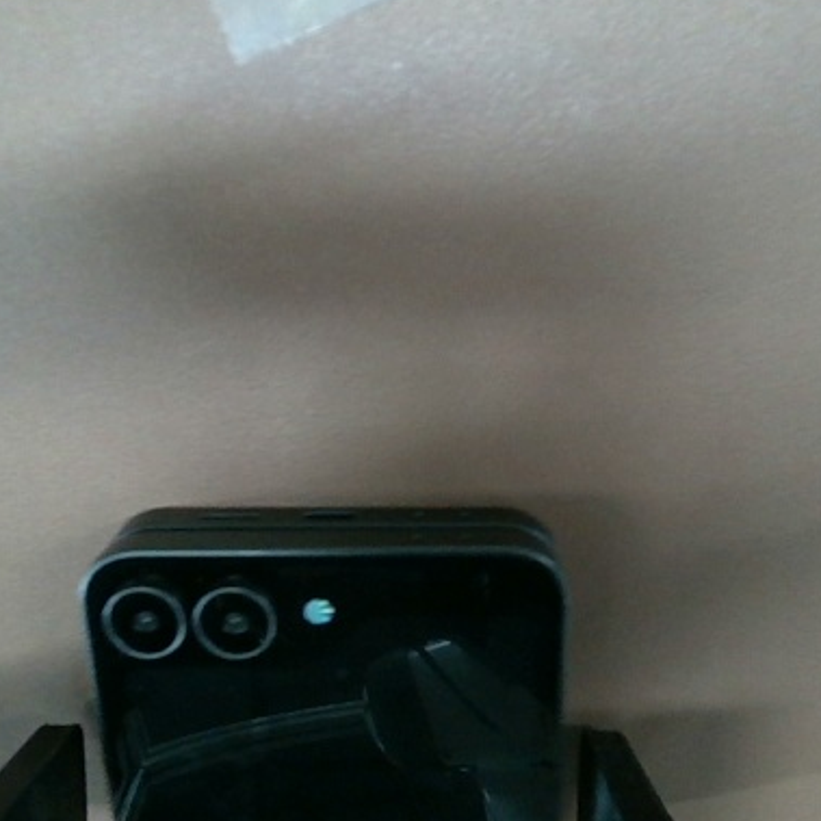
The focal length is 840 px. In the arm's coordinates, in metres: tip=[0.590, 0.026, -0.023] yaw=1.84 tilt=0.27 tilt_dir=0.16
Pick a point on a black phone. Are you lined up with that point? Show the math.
Black phone: at (330, 681)
Where the gripper would land: (335, 749)
Offset right in the picture ~ 0.003 m
Offset up in the picture ~ 0.038 m
Picture right, in the arm's axes = (cos(yaw), sin(yaw)) = (cos(1.84), sin(1.84)) = (-0.266, 0.964)
Picture up, in the arm's axes = (-sin(yaw), cos(yaw)) = (-0.964, -0.266)
Move = offset right * picture right + offset up * picture up = 0.003 * (-0.266, 0.964) + 0.038 * (-0.964, -0.266) = (-0.037, -0.007) m
New position = tip + move = (0.590, 0.026) + (-0.037, -0.007) = (0.553, 0.019) m
Length of the move = sqrt((-0.037)**2 + (-0.007)**2) = 0.038 m
Lined up (within 0.02 m)? 0.038 >= 0.02, so no
